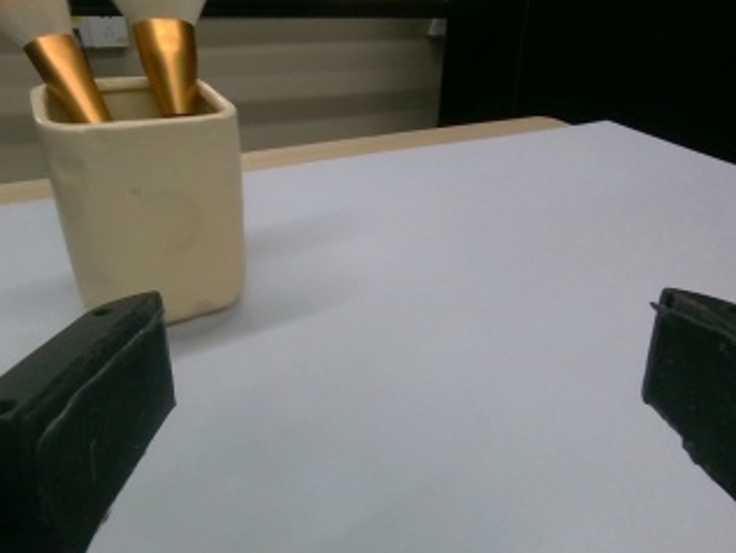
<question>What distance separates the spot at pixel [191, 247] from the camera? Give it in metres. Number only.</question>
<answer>0.24</answer>
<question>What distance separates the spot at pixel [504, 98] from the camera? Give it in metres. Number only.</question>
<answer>1.55</answer>
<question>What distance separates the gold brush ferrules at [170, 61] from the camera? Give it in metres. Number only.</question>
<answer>0.25</answer>
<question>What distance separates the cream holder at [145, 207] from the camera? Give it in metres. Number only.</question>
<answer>0.22</answer>
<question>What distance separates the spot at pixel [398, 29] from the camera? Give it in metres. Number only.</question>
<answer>1.74</answer>
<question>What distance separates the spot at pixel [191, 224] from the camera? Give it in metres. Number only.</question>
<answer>0.24</answer>
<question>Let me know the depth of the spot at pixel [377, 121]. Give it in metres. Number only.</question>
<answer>1.89</answer>
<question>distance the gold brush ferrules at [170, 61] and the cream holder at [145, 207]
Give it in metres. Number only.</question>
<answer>0.08</answer>
